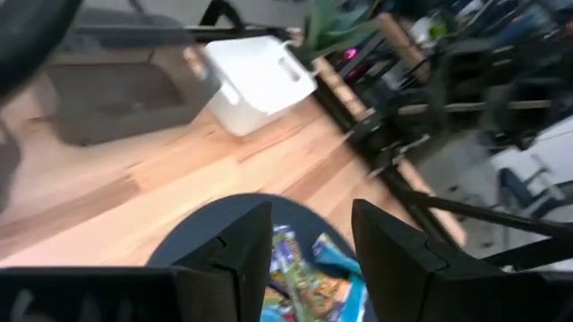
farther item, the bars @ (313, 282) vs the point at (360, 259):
The bars @ (313, 282).
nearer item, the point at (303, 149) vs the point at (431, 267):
The point at (431, 267).
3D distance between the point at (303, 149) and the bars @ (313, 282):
26 cm.
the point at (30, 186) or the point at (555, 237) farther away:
The point at (555, 237).
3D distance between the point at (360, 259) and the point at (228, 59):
47 cm.
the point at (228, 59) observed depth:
50 cm.
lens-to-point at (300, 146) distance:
57 cm.
